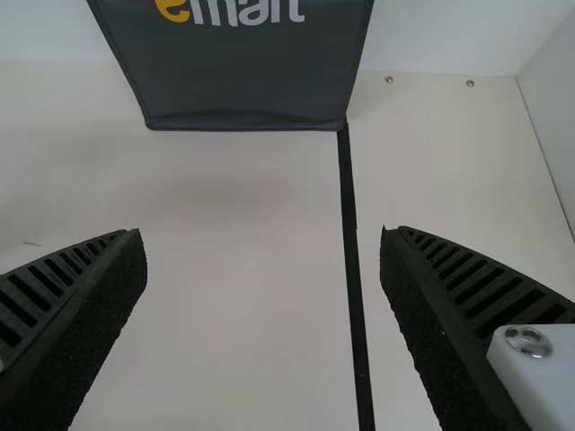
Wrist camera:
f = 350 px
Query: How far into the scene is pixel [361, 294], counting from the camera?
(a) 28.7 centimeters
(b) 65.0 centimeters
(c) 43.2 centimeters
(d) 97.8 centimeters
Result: (c)
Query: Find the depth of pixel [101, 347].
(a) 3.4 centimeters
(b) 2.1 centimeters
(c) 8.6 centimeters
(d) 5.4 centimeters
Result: (c)
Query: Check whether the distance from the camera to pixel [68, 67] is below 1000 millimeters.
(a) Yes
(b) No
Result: (a)
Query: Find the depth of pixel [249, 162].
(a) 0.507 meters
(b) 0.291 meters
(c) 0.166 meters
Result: (a)
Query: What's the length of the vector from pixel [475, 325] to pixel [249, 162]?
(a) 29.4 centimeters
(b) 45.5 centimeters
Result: (b)
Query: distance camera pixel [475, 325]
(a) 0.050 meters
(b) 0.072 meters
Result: (b)
